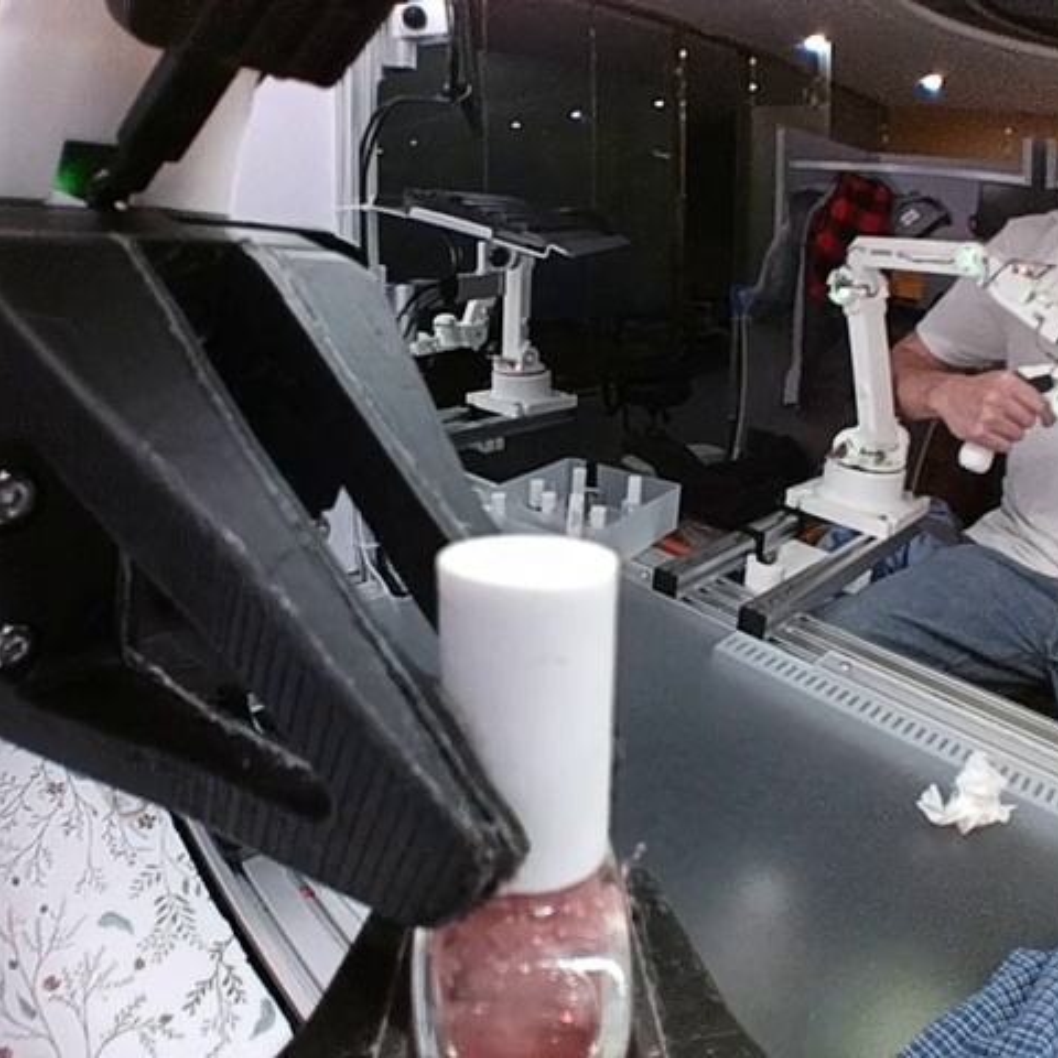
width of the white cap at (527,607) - 1.4cm
